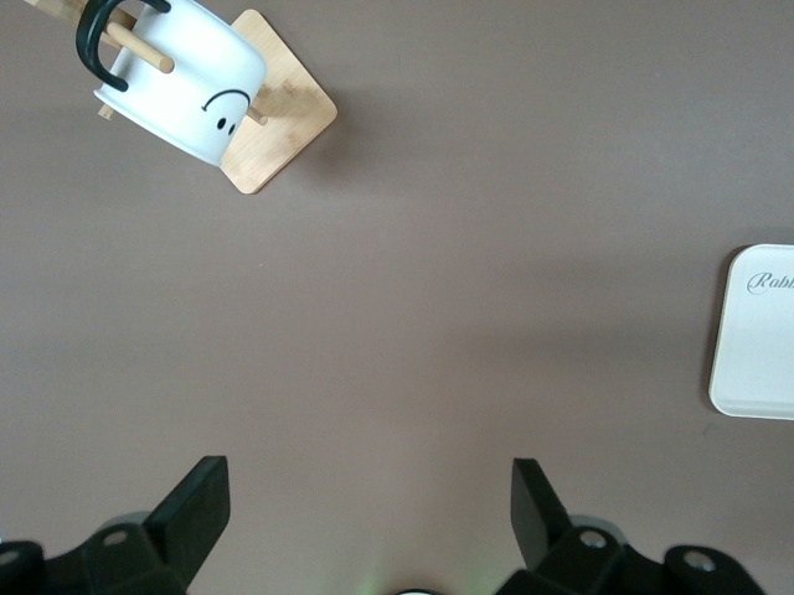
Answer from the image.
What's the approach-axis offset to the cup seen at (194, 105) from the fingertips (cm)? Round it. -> 18
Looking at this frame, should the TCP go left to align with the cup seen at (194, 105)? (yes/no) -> yes
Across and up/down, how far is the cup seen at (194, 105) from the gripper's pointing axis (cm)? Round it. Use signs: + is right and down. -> (-13, -18)
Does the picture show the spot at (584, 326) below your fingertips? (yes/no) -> no
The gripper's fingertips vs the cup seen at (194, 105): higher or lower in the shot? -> lower
